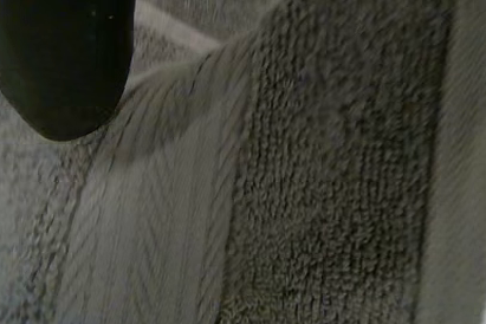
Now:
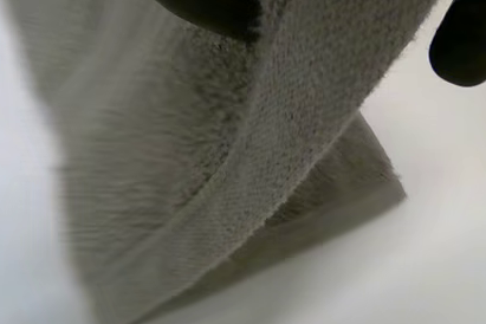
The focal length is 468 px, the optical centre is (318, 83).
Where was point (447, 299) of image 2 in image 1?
out of view
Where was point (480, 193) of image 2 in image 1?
out of view
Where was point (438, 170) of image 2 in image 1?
out of view
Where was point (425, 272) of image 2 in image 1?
out of view
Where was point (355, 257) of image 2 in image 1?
out of view
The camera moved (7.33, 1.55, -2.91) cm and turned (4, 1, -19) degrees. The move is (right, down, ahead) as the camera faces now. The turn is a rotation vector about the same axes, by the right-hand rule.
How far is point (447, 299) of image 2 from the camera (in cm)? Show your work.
In image 1: out of view, so can't triangulate
Depth by eye ~ 33.7 cm
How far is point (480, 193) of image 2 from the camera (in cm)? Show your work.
In image 1: out of view, so can't triangulate
Depth by eye ~ 41.0 cm
